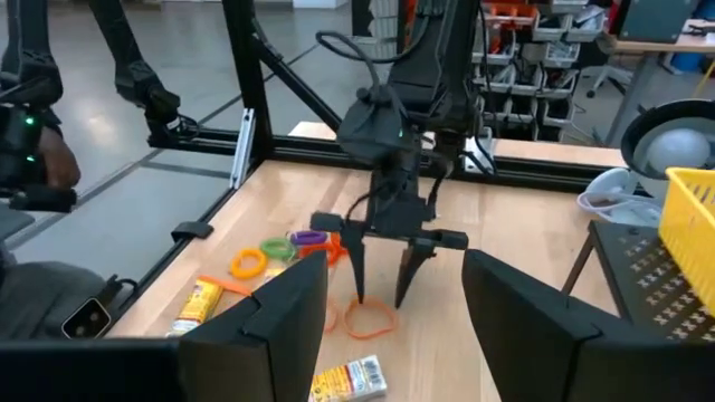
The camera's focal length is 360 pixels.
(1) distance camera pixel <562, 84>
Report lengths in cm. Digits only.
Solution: 196.4
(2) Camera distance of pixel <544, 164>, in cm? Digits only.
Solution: 65.2
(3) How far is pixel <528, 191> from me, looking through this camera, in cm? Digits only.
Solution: 62.0
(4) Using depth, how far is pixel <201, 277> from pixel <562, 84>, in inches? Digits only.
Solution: 84.0
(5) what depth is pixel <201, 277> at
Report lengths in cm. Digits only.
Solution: 45.6
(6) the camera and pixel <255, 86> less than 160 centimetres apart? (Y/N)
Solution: Y.
